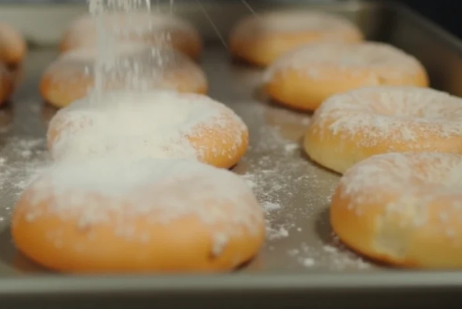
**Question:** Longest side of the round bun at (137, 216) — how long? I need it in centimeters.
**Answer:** 12.0 cm

